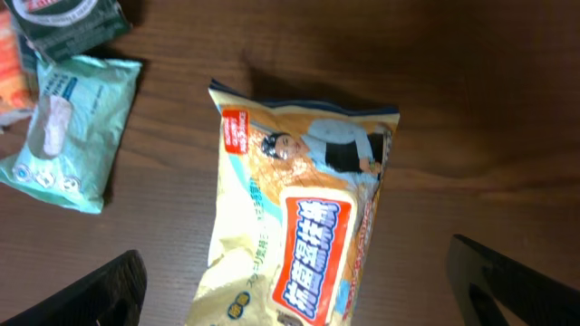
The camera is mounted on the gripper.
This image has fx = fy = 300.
point (387, 42) depth from viewpoint:
22.3 cm
point (368, 44) observed depth:
22.4 cm
depth at point (459, 60):
22.1 cm
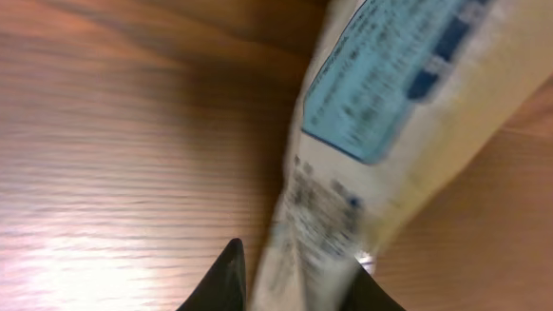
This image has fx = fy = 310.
point (169, 111) depth from viewpoint:
14.5 cm
point (208, 48) observed depth:
14.7 cm
depth at point (141, 193):
14.7 cm
